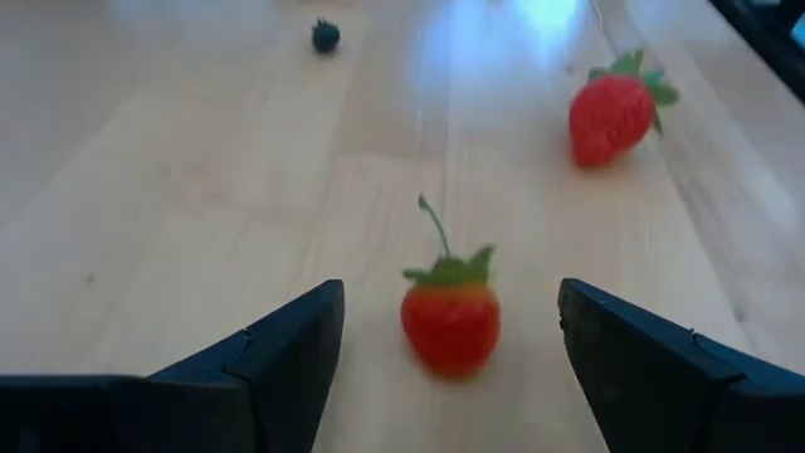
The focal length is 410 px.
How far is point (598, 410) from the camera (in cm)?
7.9
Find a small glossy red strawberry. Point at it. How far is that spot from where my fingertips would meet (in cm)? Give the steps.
Where the fingertips would meet: at (444, 301), depth ≈ 11.0 cm
Small glossy red strawberry: at (452, 320), depth ≈ 10.8 cm
Forward = object depth - fingertip depth = 10.8 - 11.0 = -0.2 cm
Right of the fingertips ≈ 0.2 cm
Down from the fingertips ≈ 0.5 cm
Total distance = √(forward² + right² + down²) = √((-0.2)² + 0.2² + 0.5²) = 0.6 cm
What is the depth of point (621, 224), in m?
0.16
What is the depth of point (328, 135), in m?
0.18
